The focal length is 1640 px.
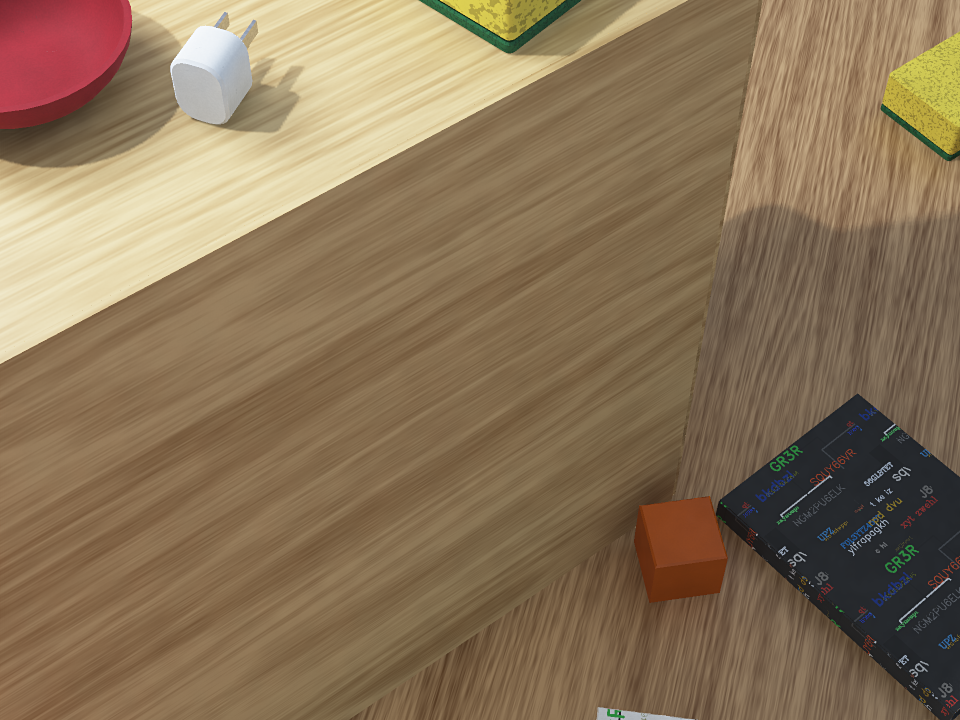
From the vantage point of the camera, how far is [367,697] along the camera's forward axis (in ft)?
3.159

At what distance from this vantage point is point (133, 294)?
59.7 centimetres

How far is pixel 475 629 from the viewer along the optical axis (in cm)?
99.7

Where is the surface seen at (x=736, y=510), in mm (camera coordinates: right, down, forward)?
(162, 95, 1036)

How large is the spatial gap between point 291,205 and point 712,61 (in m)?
0.224

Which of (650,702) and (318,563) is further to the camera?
(650,702)

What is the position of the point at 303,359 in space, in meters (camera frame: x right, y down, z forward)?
(-0.074, 0.000, 0.692)

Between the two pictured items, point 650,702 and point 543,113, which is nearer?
point 543,113

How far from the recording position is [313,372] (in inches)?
27.69

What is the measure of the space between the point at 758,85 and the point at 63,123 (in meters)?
0.762

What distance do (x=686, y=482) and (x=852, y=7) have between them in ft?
1.631

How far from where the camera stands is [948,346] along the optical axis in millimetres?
1138

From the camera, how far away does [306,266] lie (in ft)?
2.135

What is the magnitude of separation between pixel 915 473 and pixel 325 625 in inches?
16.20

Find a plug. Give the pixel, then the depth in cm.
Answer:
[213,71], 62.5 cm

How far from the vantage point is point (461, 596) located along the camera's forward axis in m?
0.952

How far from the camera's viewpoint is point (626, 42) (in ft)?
2.254

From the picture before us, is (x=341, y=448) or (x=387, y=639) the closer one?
(x=341, y=448)
